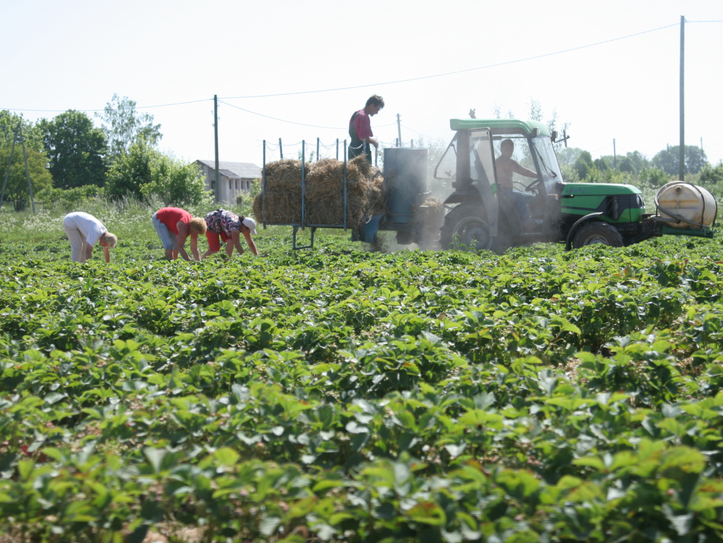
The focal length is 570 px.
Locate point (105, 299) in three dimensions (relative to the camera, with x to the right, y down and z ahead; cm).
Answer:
(-249, 27, 553)

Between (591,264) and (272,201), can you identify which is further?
(272,201)

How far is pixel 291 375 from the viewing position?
3.28 metres

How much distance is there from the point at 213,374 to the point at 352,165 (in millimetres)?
8173

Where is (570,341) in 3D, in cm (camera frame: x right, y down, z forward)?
(175, 58, 475)

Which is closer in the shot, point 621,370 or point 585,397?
point 585,397

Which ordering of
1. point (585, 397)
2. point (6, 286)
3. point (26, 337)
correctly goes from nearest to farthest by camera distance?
point (585, 397)
point (26, 337)
point (6, 286)

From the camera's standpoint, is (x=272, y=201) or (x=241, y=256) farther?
(x=272, y=201)

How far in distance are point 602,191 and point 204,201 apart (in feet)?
95.7

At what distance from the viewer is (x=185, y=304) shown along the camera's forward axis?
5.38 m

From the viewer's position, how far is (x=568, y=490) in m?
1.93

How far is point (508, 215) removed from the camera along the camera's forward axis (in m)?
9.91

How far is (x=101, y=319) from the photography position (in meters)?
4.86

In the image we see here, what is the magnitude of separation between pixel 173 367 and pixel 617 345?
2.92 m

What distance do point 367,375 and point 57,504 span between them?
161 cm

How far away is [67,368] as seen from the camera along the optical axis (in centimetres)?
334

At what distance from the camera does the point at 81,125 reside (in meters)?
74.2

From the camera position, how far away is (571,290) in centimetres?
508

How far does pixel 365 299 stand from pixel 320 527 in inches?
122

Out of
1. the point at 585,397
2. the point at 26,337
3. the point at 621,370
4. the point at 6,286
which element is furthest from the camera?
the point at 6,286

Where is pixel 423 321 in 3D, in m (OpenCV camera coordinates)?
(0.43, 0.35, 4.00)

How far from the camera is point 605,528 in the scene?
184 centimetres

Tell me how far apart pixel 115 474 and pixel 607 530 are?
1.67 metres
